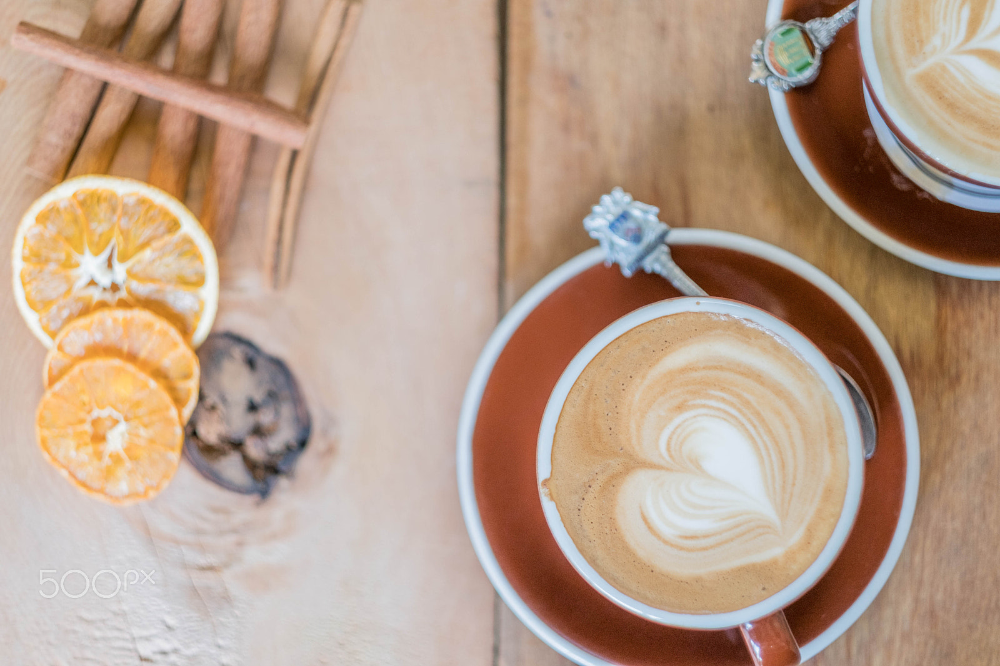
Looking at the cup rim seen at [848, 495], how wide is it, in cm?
About 9.5 cm, judging by the image.
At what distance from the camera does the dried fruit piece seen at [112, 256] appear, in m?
0.336 m or so.
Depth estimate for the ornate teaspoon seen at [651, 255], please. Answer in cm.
It's about 29.9 cm away.
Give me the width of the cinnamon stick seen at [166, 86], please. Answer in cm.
roughly 1.0 cm
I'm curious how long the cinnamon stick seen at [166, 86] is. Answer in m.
around 0.105 m
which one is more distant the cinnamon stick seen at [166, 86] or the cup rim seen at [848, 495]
The cinnamon stick is further.
